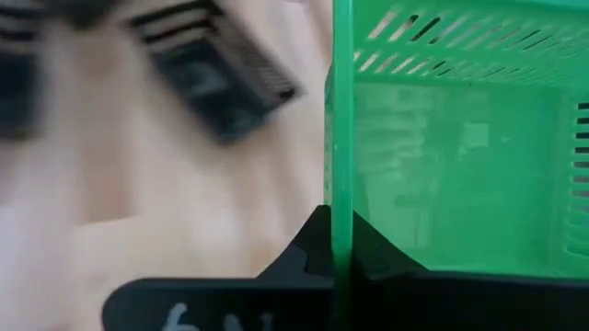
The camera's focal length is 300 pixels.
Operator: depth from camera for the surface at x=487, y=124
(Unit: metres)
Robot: Somewhere near 0.178 metres.
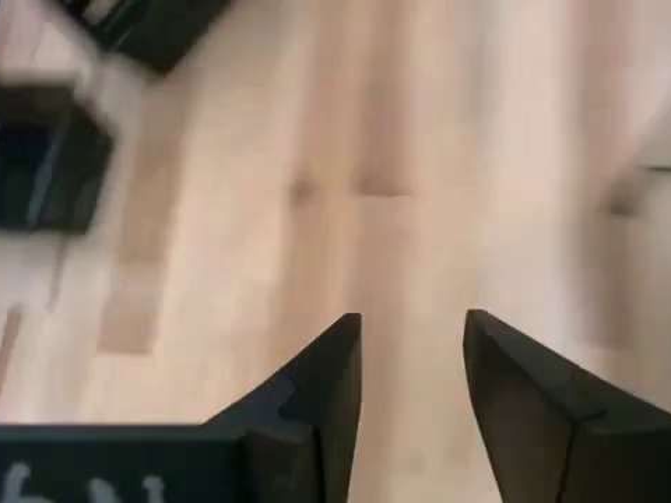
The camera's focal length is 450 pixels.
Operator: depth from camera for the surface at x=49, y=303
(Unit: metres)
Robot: Somewhere near 0.356 metres.
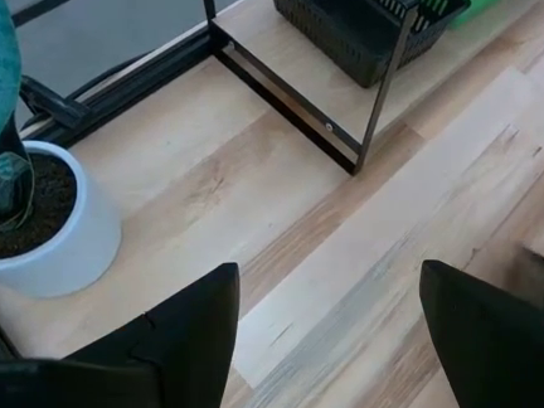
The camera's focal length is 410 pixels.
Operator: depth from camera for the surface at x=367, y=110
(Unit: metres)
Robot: Somewhere near 0.354 metres.
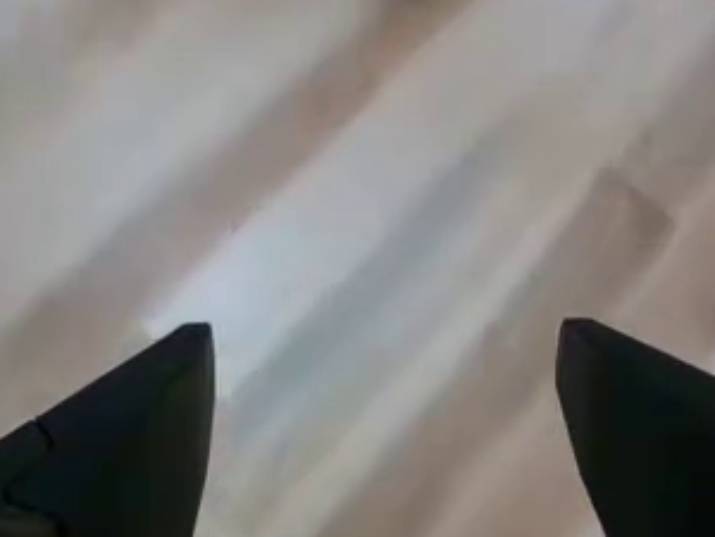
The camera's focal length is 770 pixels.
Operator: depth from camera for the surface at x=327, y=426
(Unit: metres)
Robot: Somewhere near 0.300 metres.
